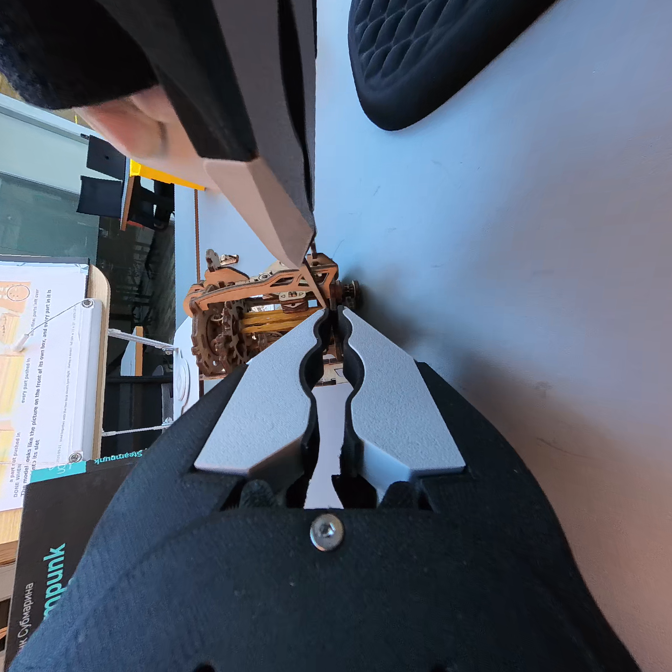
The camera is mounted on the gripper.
Question: Estimate the camera's range to pixel [55, 388]. I need it in cm. A rough figure will do. Digits only.
Answer: 34

Question: Compare the depth of pixel [150, 326] and pixel [434, 233]. Which is farther?
Answer: pixel [150, 326]

Question: What depth does the camera see pixel [54, 358] at (cm)? A rough figure will do. Digits only.
Answer: 35

